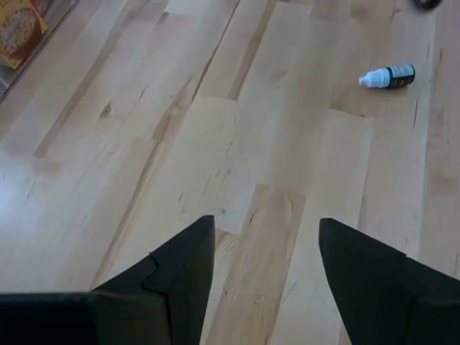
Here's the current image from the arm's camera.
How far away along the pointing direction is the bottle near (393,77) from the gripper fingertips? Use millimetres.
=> 203 millimetres
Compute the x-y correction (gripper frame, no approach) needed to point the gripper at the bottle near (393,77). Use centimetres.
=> Right by 13.1 centimetres and up by 4.4 centimetres
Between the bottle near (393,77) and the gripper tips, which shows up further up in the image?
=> The bottle near (393,77)
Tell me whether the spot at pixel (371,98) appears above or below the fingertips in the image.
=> Above
